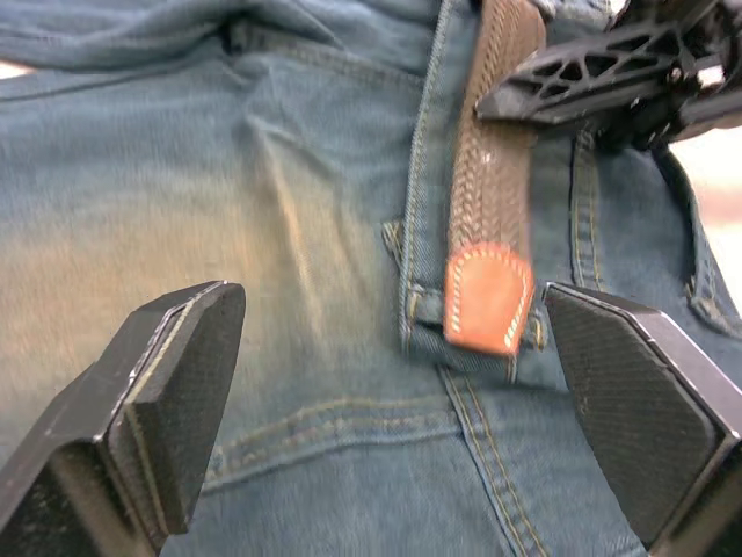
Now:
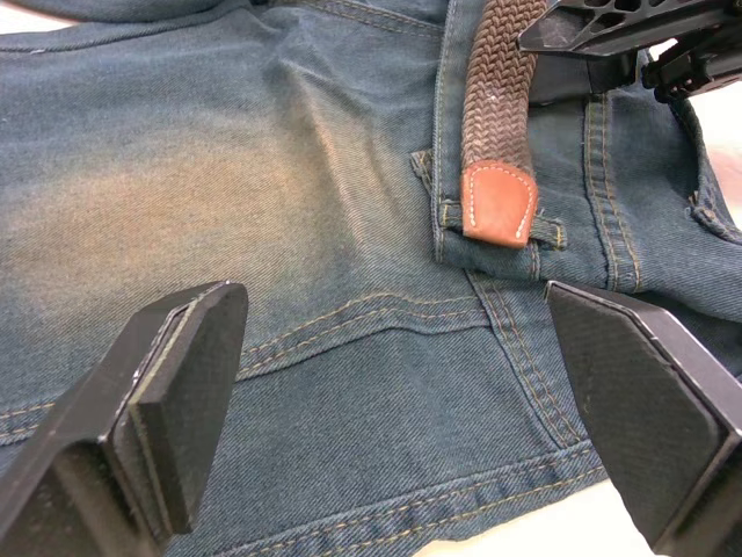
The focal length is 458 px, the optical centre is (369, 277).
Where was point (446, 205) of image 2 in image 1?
[415, 294]
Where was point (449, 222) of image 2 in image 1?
[418, 315]
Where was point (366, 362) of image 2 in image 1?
[318, 485]
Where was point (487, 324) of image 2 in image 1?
[458, 431]
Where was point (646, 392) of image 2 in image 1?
on the gripper
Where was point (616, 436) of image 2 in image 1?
on the gripper
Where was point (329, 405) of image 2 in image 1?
[272, 541]
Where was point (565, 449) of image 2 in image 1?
out of view
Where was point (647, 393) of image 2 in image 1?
on the gripper
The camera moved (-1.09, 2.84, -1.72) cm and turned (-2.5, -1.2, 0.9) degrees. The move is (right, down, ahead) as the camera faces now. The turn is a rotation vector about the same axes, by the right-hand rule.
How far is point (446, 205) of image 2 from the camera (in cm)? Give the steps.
Match in image 1: (415, 294)
Lens distortion: small
Corrected for the turn = (415, 294) rotated by (2.5, 1.2, -0.9) degrees = (425, 273)
Parallax in y = 273 - 205 = 68 px
Pixels from centre = 273 - 277 = -4 px
Depth = (focal length * move down - pixels from centre * move ahead) / parallax = (458 * 2.84 - (-4) * (-1.72)) / 68 = (1300.72 - 6.88) / 68 = 1293.84 / 68 = 19.0 cm
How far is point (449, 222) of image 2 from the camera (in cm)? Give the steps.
Match in image 1: (418, 315)
Lens distortion: small
Corrected for the turn = (418, 315) rotated by (2.5, 1.2, -0.9) degrees = (428, 294)
Parallax in y = 294 - 222 = 72 px
Pixels from centre = 294 - 277 = 17 px
Depth = (focal length * move down - pixels from centre * move ahead) / parallax = (458 * 2.84 - 17 * (-1.72)) / 72 = (1300.72 - (-29.24)) / 72 = 1329.96 / 72 = 18.5 cm
